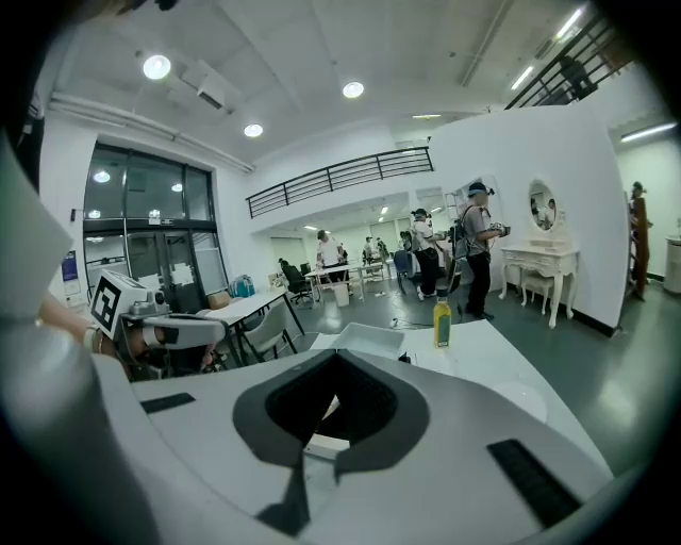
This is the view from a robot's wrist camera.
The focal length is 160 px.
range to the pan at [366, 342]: 0.41 m
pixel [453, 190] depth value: 2.96 m
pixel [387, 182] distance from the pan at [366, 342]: 4.69 m
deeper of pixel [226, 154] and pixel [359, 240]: Pixel [359, 240]
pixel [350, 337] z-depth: 0.43 m
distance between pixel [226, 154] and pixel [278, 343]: 5.57 m
